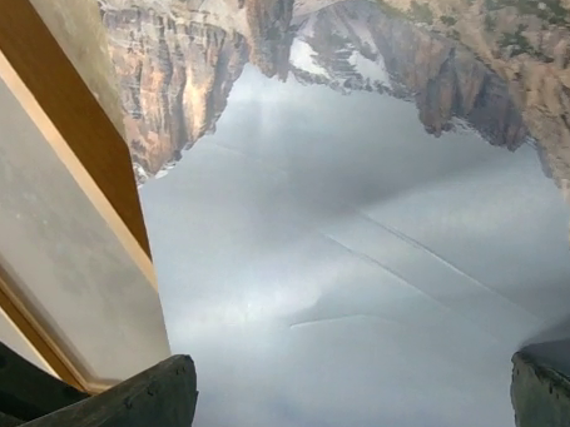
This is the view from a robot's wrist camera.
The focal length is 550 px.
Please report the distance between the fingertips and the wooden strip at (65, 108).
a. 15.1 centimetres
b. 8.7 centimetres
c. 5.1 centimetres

a

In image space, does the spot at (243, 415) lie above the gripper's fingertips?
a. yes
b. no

b

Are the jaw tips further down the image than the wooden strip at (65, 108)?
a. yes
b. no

a

